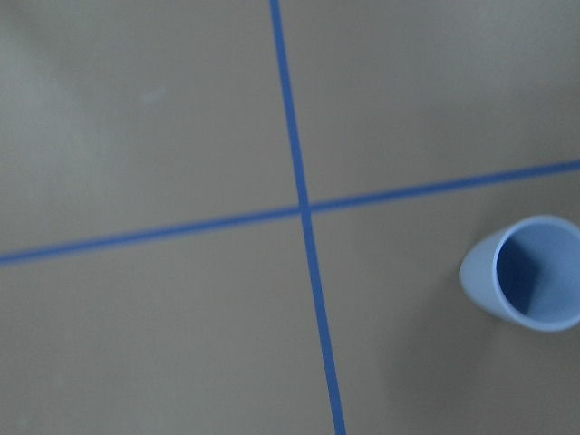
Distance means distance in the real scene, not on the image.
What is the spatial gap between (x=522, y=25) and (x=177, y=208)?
1.257 ft

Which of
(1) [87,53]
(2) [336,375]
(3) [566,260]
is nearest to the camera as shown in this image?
(3) [566,260]

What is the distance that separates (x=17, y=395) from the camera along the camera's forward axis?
39.8 centimetres

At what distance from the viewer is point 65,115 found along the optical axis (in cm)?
41.8

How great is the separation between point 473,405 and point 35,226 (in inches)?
17.65

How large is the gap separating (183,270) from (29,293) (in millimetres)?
151

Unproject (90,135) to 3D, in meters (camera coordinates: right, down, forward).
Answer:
(-0.197, -0.083, 0.415)

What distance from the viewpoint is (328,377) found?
0.39 metres

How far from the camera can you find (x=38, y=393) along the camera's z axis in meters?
0.40

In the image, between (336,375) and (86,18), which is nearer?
(336,375)

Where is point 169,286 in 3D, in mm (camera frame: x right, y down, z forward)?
(-116, 64, 402)

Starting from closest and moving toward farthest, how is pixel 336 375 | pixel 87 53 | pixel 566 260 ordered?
1. pixel 566 260
2. pixel 336 375
3. pixel 87 53

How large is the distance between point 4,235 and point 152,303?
0.531ft

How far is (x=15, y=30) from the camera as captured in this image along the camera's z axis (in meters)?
0.42

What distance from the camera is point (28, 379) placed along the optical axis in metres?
0.40

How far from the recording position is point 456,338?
39.2 centimetres

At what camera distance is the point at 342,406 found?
0.39m

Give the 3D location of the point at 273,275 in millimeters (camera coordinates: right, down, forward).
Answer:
(-16, 52, 401)

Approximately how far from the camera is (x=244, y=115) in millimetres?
413

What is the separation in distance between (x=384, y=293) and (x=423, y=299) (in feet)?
0.12

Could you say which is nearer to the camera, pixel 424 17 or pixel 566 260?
pixel 566 260

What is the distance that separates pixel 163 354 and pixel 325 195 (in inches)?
8.48
